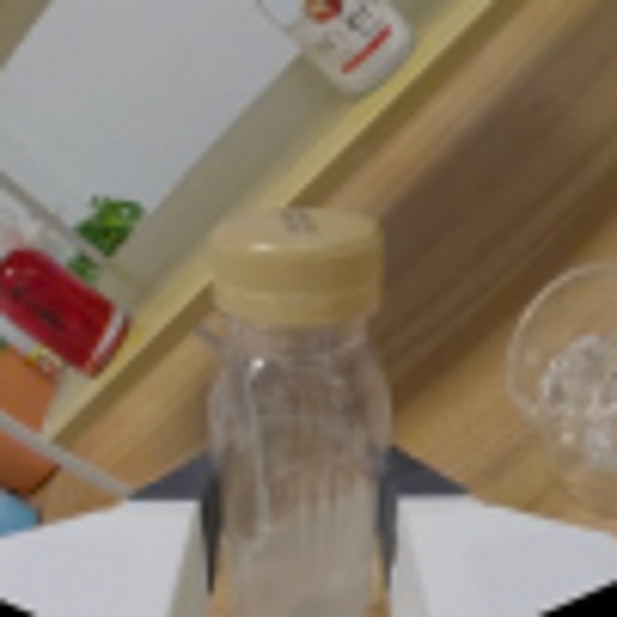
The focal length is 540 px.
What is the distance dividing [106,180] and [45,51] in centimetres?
58.0

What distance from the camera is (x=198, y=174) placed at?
343 millimetres

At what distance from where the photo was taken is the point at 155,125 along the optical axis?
6.287 ft

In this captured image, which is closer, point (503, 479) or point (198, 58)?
point (503, 479)

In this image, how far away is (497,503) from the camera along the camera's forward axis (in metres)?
0.233

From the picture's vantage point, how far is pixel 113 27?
1.680 m

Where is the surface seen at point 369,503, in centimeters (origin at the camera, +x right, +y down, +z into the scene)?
(1.4, 4.4, 11.3)

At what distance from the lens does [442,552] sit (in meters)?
0.082

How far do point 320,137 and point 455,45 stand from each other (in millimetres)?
66

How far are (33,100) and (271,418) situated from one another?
2145 mm

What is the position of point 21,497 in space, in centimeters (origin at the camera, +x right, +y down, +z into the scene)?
(-45.4, 33.6, 74.5)

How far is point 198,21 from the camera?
172.0 centimetres

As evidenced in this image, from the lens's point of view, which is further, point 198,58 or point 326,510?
point 198,58

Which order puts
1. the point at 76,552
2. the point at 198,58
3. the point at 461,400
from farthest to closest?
the point at 198,58, the point at 461,400, the point at 76,552

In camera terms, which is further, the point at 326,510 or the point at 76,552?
the point at 326,510

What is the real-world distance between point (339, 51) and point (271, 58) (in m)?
1.863

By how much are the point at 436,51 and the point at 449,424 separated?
0.647ft

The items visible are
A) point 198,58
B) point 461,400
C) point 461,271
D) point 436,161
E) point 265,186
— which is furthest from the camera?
point 198,58

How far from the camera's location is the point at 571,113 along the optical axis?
13.29 inches

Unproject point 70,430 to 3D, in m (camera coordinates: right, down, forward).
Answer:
(-0.116, 0.066, 0.243)

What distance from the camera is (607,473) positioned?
0.530ft

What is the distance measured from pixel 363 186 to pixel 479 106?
0.144m

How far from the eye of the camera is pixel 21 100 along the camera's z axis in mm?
1767
